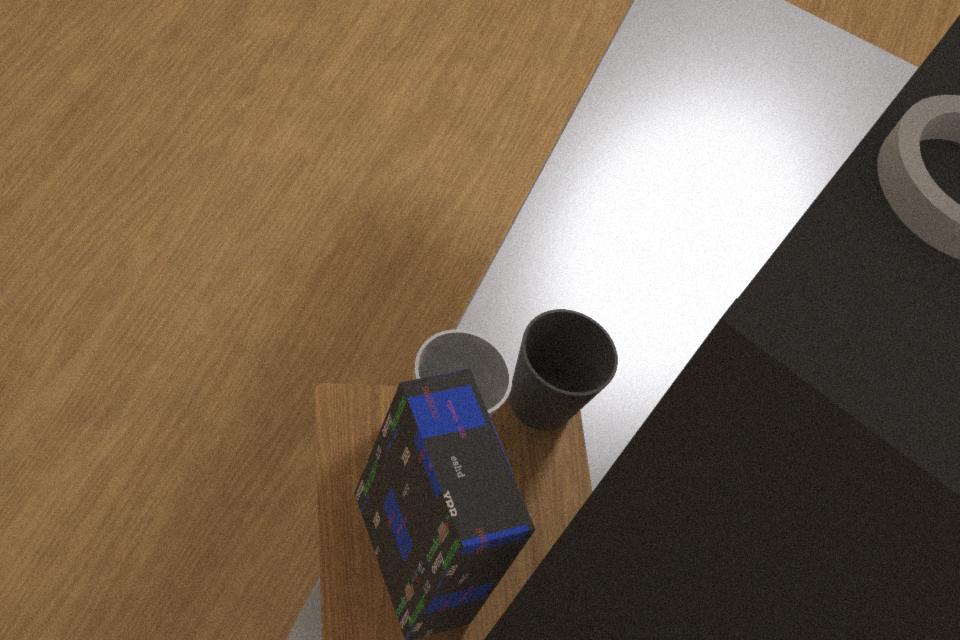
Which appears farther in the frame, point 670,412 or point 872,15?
point 872,15

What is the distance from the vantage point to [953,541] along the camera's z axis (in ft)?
2.311

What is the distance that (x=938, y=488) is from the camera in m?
0.687

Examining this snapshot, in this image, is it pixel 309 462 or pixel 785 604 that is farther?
pixel 309 462

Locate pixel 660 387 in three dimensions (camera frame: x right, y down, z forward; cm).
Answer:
(18.0, 6.7, 139.4)

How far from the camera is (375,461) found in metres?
1.173

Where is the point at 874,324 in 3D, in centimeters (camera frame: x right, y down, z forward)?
(20.6, 0.2, 72.8)

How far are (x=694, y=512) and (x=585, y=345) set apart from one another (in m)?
0.506

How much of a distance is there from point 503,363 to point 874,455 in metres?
0.577

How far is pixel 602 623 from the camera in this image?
96.4 centimetres

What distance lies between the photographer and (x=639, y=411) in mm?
1373

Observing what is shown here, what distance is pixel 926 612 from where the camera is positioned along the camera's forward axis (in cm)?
75.2

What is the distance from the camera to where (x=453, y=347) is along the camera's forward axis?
1265 millimetres

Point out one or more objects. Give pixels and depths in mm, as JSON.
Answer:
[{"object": "box", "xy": [441, 504], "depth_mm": 1045}]

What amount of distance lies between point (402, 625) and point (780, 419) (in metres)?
0.551

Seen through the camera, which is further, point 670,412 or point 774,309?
point 670,412

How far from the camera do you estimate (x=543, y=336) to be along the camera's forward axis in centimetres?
131.6

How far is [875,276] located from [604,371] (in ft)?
1.844
